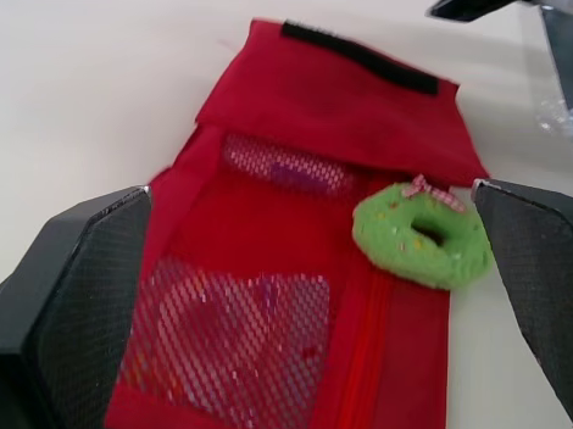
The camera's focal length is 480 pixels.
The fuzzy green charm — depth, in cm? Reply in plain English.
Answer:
Maybe 24.5 cm.
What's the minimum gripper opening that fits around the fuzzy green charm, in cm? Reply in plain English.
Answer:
About 6.8 cm.
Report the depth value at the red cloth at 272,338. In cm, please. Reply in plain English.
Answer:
Roughly 21.3 cm.
